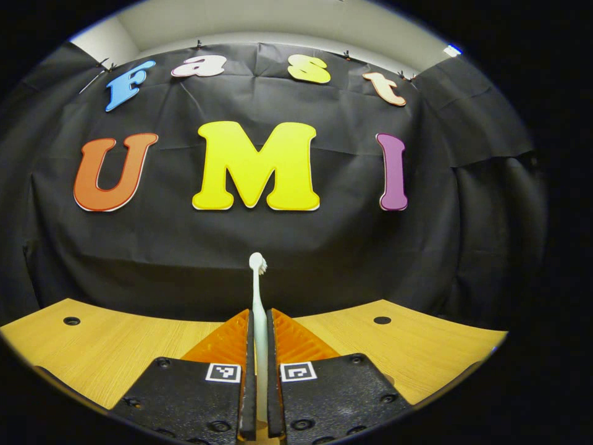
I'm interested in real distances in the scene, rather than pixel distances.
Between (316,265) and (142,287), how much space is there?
1.600ft

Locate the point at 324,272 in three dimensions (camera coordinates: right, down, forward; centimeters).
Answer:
(8.6, 16.4, 55.6)

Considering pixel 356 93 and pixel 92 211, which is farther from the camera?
pixel 356 93

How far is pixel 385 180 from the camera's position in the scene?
601 millimetres

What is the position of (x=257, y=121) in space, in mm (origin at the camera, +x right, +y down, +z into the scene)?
(-106, -352, 523)

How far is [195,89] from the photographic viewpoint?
0.475 meters

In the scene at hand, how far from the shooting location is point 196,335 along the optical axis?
1.107 feet

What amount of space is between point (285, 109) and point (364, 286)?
71.0cm

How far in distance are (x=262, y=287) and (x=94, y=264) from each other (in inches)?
19.41

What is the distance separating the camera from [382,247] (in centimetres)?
62.6

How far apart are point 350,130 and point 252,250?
1.791 feet

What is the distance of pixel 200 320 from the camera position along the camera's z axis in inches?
16.70

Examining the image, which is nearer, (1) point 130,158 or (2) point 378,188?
(1) point 130,158

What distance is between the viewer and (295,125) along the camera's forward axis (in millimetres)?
552

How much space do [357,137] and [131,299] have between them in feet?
2.960

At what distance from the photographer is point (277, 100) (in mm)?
547

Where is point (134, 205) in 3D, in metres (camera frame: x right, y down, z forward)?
(-0.422, -0.056, 0.391)

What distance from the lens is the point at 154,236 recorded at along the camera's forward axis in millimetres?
405

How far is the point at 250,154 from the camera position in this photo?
1.682 feet

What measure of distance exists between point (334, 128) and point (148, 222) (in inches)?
25.60

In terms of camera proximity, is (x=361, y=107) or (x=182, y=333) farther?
(x=361, y=107)
